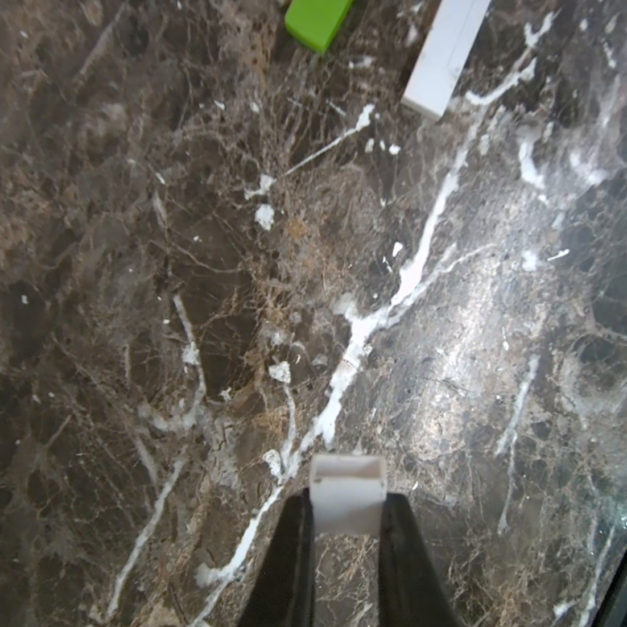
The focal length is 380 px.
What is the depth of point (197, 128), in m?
0.155
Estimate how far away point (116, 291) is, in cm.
16.1
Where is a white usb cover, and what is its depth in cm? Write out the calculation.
Location: (450, 21)
Edge pixels: (431, 27), (472, 44)
Size in the image = √((472 - 431)² + (44 - 27)²) = 44 px
Physical size ≈ 1.7 cm
Distance from the camera = focal length · physical size / size in the image = 380 · 1.7 / 44 = 14.7 cm
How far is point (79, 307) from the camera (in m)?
0.161
